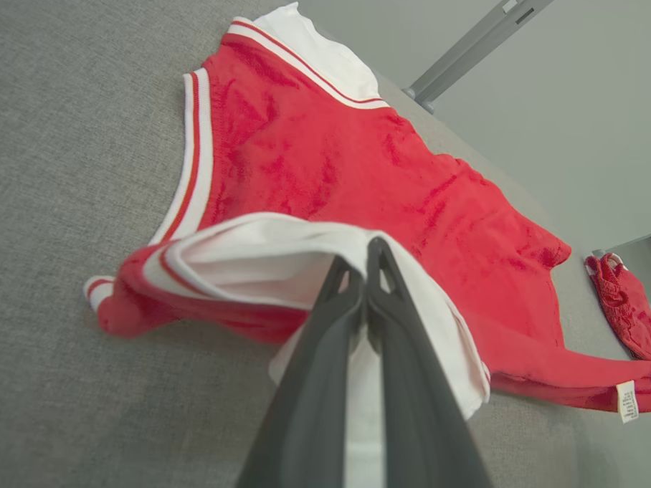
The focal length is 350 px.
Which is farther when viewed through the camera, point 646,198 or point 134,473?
point 646,198

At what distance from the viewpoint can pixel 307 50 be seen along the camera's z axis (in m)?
0.31

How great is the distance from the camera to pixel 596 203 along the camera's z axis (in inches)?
38.63

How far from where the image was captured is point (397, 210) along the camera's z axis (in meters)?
0.28

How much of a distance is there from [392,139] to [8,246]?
0.27 metres

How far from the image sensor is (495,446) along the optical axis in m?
0.26

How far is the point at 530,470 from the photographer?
0.921 feet

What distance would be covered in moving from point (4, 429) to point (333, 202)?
18.7cm

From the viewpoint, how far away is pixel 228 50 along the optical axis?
0.810ft

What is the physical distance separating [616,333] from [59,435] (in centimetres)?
67.5

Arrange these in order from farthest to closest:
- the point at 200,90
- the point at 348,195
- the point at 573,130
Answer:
the point at 573,130 → the point at 348,195 → the point at 200,90

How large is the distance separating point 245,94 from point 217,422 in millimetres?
192

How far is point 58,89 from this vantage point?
0.18 m

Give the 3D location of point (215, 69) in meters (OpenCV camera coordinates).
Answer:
(-0.068, -0.109, 0.218)

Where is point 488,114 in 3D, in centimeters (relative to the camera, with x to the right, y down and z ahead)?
(38.4, -30.6, 78.0)

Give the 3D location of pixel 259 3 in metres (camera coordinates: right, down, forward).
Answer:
(-0.060, -0.217, 0.308)

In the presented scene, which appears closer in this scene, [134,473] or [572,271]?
[134,473]

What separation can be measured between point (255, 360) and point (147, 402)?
0.05 m

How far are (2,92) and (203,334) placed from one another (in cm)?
14.6

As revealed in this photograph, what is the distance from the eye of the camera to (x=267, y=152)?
0.22 m

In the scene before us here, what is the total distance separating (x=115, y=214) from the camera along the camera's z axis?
0.17m

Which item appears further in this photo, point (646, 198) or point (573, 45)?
point (646, 198)

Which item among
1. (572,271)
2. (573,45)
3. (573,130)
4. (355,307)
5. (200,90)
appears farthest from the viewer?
(573,130)
